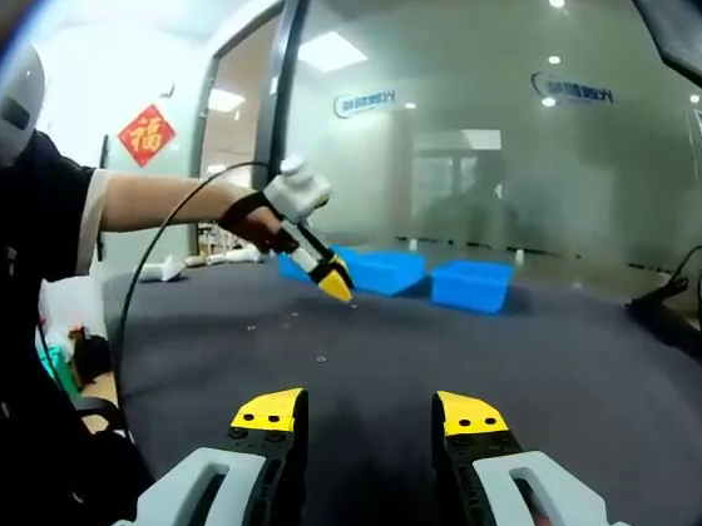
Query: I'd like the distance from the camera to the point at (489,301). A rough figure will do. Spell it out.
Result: thirty-five centimetres
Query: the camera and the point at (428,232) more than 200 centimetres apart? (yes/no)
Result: no
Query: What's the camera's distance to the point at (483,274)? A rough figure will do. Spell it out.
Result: forty-six centimetres
